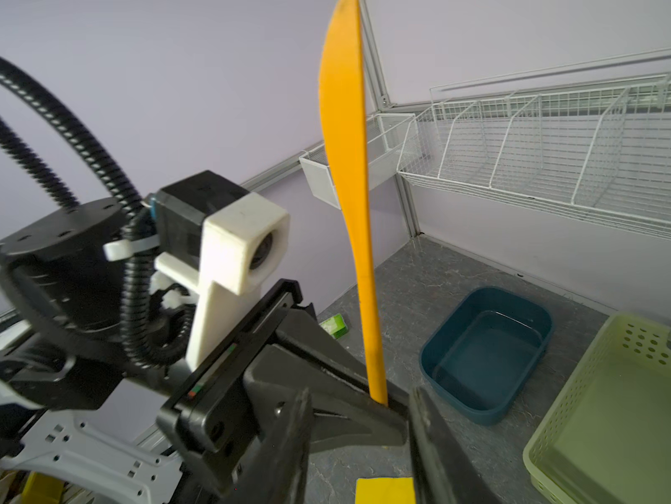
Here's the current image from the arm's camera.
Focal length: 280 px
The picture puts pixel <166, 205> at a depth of 4.6 inches.
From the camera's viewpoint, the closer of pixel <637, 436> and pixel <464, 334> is pixel <637, 436>.
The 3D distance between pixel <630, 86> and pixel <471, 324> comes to 17.7 inches.
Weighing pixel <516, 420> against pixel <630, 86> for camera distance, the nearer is pixel <630, 86>.
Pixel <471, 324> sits 23.6 inches from the camera.
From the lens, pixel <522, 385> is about 17.2 inches away.
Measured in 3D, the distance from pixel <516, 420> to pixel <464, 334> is 6.8 inches.
